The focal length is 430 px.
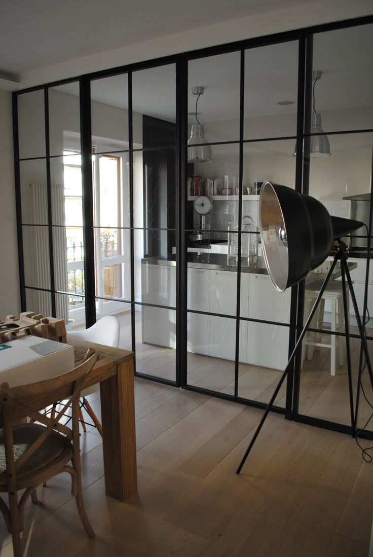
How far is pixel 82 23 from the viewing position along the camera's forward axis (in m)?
2.73

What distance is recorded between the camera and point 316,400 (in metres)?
2.80

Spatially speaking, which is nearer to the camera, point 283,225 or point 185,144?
point 283,225

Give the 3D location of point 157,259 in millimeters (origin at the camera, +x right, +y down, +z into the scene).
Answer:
(-228, -151, 3393)

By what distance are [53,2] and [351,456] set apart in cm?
306

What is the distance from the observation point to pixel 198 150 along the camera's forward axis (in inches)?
121

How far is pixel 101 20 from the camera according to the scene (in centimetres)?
268

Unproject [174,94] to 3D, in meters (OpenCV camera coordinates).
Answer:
(-0.09, -1.31, 3.08)

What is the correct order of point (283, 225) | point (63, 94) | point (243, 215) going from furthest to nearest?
1. point (63, 94)
2. point (243, 215)
3. point (283, 225)

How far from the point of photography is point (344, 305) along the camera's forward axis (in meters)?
2.21

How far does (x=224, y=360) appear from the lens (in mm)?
3191

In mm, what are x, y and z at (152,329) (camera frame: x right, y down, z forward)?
(-272, 413, 3500)

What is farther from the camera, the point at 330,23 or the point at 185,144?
the point at 185,144

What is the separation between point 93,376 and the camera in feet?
6.01

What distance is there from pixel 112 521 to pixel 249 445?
82 centimetres

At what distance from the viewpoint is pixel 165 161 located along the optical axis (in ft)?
10.6

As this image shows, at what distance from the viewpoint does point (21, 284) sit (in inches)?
166

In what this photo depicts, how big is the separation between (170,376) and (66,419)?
0.91 m

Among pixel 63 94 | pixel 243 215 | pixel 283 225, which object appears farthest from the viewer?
pixel 63 94

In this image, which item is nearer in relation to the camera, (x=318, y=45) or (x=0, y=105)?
(x=318, y=45)

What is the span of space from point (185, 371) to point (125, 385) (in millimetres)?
1380

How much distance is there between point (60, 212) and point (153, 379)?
1669 mm

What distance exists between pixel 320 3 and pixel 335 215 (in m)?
1.16
